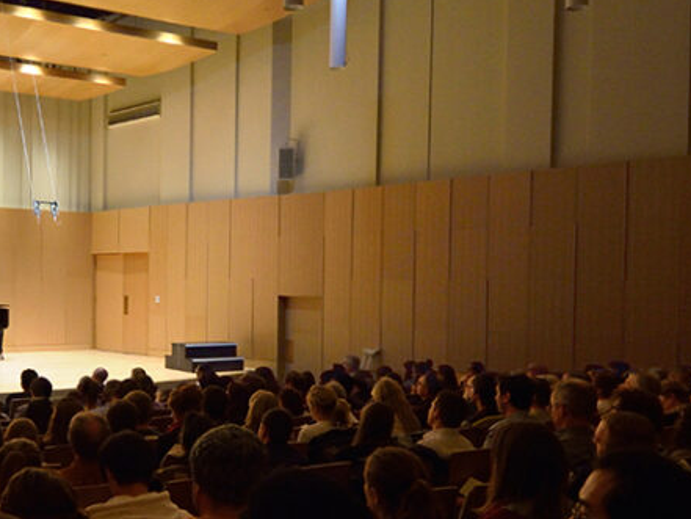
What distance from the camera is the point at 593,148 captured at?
420 inches

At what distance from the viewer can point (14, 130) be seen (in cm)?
1617

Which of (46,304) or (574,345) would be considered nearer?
(574,345)

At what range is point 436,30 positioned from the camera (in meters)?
12.2

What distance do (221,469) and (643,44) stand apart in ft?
30.0

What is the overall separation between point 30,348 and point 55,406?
456 inches

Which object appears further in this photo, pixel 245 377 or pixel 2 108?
pixel 2 108

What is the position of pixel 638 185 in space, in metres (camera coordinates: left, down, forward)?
(-3.03, -0.77, 10.13)

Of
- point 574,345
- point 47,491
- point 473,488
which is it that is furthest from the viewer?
point 574,345

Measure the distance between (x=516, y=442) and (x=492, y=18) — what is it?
31.8ft

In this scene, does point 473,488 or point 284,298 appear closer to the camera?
point 473,488

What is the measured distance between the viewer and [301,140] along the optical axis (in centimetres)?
1371

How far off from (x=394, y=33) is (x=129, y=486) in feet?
34.8

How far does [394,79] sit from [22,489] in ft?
36.5

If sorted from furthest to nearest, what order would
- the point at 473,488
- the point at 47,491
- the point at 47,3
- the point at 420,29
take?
the point at 47,3 > the point at 420,29 > the point at 473,488 > the point at 47,491

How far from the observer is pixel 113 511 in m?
2.66

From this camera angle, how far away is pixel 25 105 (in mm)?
16248

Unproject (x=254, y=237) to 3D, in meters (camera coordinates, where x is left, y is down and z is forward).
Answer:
(1.48, -0.35, 13.96)

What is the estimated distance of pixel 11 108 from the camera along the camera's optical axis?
16102 millimetres

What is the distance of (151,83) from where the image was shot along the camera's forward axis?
16.2 metres

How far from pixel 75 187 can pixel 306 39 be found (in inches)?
242

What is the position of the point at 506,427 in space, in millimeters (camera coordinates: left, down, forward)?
(-462, 500, 2707)

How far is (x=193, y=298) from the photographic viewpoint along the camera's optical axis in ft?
48.8
